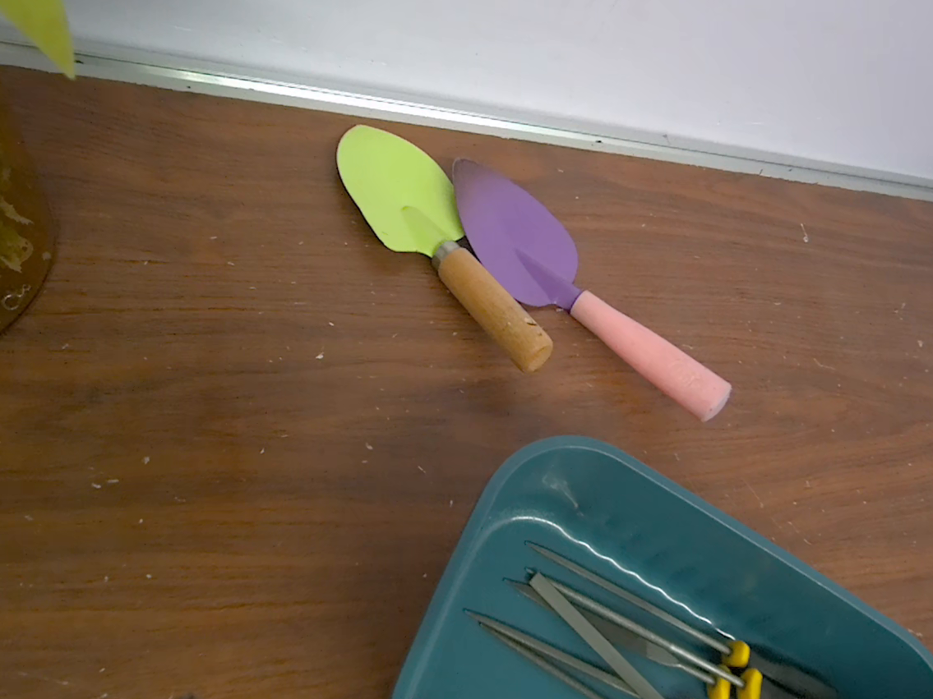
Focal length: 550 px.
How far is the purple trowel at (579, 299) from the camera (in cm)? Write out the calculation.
True span ≈ 20.6 cm
Endpoints: (453, 178), (704, 419)
Span in pixels = √((704 - 453)² + (419 - 178)²) = 348 px
Distance = focal length × true span / span in pixels = 550 × 20.6 / 348 = 32.6 cm
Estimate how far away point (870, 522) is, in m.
0.368
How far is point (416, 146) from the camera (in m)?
0.372
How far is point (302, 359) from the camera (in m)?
0.288
